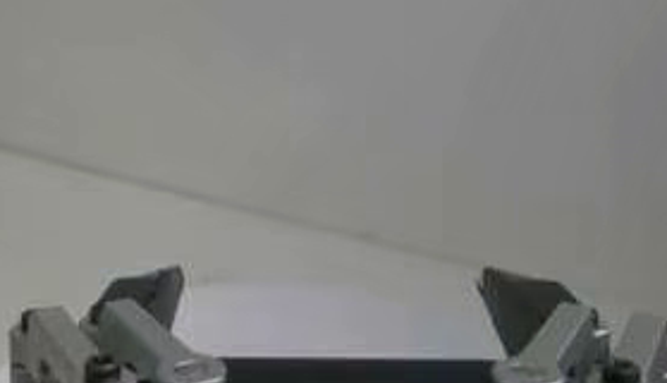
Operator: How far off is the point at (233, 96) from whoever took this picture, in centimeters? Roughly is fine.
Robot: The camera is 60 cm from the point at (233, 96).
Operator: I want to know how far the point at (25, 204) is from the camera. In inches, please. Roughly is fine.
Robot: Maybe 22 in.
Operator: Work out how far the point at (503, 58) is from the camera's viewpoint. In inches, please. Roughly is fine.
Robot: I'd say 22 in.
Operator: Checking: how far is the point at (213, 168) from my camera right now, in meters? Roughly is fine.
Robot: I'd estimate 0.62 m.
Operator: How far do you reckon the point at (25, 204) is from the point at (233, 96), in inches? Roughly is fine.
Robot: Around 7 in.
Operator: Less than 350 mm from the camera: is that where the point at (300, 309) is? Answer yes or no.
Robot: no
